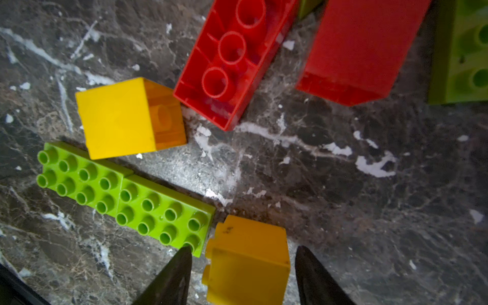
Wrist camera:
> With image rows numbered from the top starting at zero, is the row number of the long green lego located at (124,195) larger than that of the small yellow lego located at (248,261)?
no
> Scanning the photo from the right edge inward, does the long green lego located at (124,195) show up earlier than the small yellow lego located at (248,261)?
no
> If this image were rotated 180 degrees, on which side of the long green lego located at (124,195) would the small yellow lego located at (248,261) be, left or right?
left
